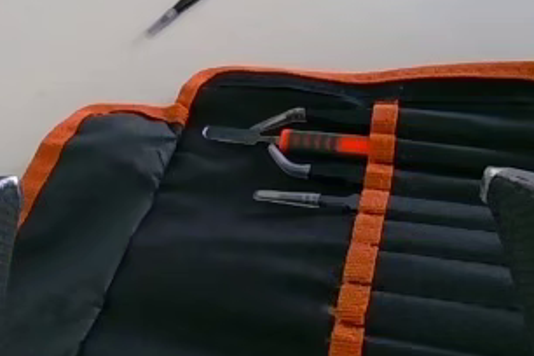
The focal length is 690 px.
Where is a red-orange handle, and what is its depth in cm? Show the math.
Pixel: (290, 142)
Endpoints: (279, 140), (368, 147)
Span in pixels = √((368 − 279)² + (147 − 140)²) = 89 px
Actual span ≈ 3.7 cm
Distance = focal length × actual span ÷ span in pixels = 690 × 3.7 ÷ 89 = 28.7 cm
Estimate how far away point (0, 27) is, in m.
0.424
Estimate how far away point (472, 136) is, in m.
0.271
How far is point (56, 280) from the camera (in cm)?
26.0
